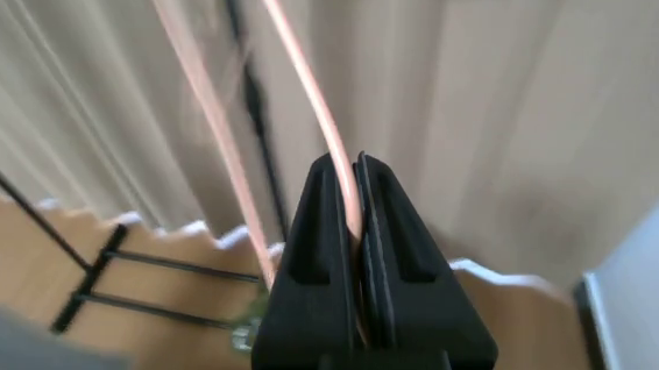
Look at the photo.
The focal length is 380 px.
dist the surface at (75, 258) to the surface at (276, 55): 1046 millimetres
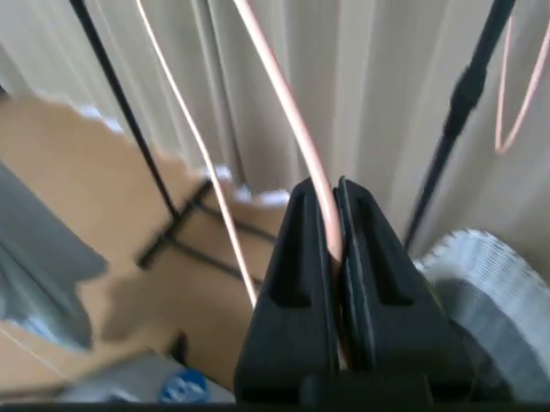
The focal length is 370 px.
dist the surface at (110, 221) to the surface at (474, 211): 1189 millimetres
